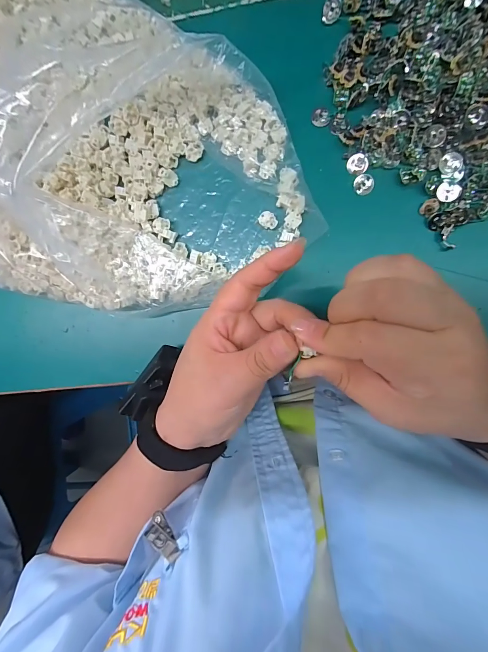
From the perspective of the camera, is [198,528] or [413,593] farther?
[198,528]

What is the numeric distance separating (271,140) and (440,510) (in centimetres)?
28.6

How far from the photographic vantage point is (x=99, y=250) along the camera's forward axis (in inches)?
10.38

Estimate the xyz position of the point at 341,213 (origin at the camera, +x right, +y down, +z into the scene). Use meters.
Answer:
(0.081, -0.094, 0.264)

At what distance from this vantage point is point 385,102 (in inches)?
9.72

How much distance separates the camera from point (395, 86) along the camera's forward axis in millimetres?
244

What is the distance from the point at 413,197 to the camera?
0.252 m

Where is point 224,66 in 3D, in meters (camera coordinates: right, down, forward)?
(-0.016, -0.209, 0.255)

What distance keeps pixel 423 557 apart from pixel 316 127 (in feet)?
1.000

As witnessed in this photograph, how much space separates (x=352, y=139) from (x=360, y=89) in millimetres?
38

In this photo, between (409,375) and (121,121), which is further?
(121,121)

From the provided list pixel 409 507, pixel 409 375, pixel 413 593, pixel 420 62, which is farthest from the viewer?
pixel 420 62

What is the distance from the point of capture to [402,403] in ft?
0.536

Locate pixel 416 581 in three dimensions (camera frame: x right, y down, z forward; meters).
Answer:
(0.090, 0.133, 0.164)

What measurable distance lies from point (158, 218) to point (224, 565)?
9.97 inches

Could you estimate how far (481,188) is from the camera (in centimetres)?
24.0

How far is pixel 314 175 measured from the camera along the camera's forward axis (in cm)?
26.3

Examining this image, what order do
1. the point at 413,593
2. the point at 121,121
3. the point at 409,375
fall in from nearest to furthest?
the point at 409,375 < the point at 413,593 < the point at 121,121

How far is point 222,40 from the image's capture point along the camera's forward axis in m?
0.218

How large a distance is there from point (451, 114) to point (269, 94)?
0.453 feet

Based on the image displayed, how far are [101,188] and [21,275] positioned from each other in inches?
3.98

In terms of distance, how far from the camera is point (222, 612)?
156mm
